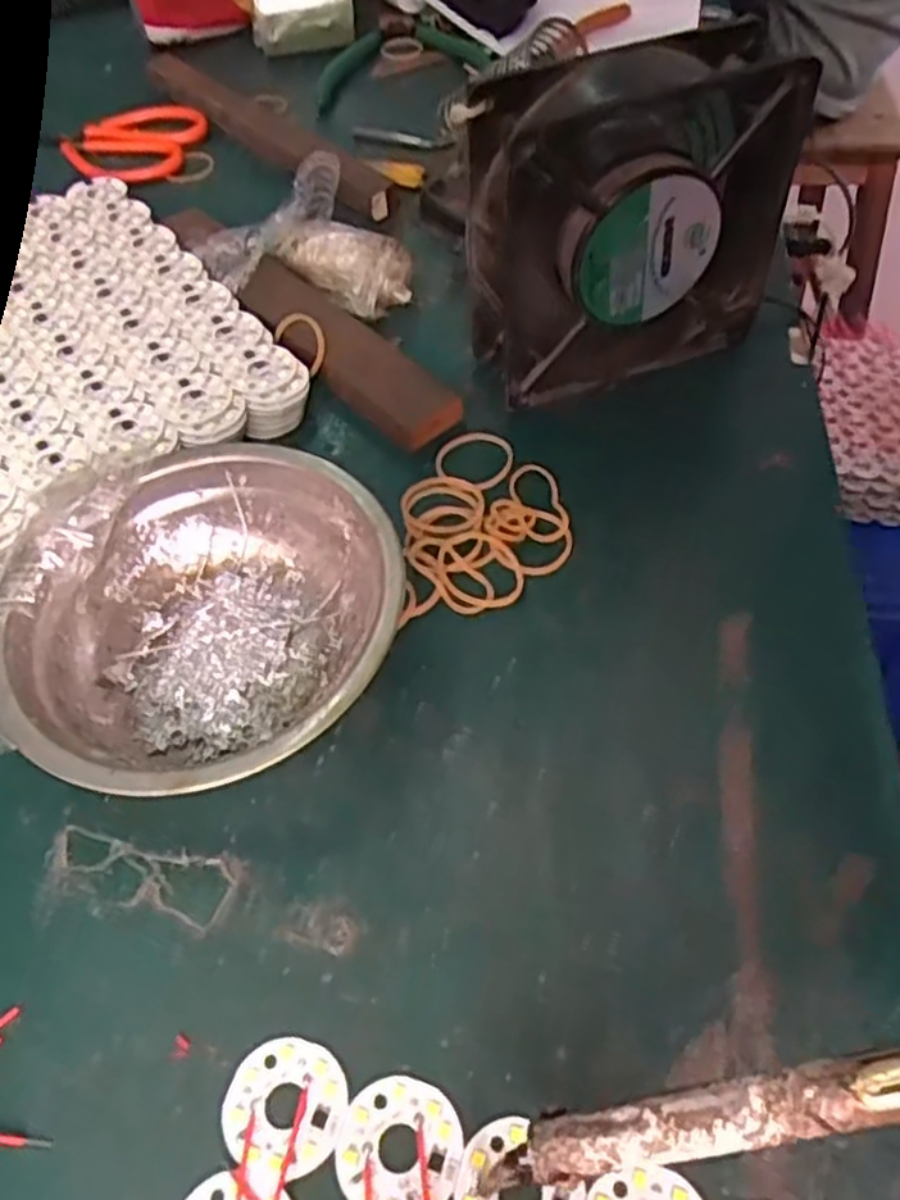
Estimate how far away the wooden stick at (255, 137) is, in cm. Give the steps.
Opposite edges: (148, 63), (390, 204)
Real span ≈ 16.2 cm
Apparent span = sqrt((390 - 148)^2 + (204 - 63)^2) = 280 px
Focal length ≈ 870 px
Distance = focal length * real span / apparent span = 870 * 16.2 / 280 = 50.3 cm
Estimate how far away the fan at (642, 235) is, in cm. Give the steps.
Opposite edges: (642, 42), (642, 373)
Real span ≈ 13.2 cm
Apparent span = 373 - 42 = 331 px
Distance = focal length * real span / apparent span = 870 * 13.2 / 331 = 34.7 cm
